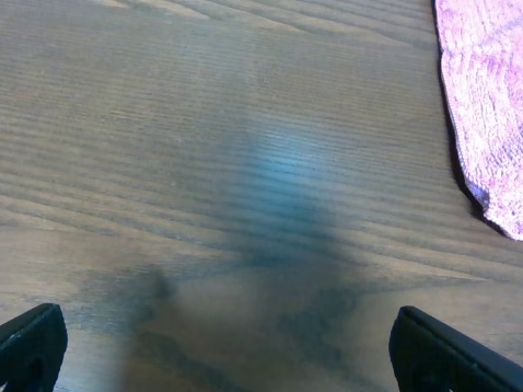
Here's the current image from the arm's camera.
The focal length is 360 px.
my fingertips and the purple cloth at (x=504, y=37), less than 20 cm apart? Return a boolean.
false
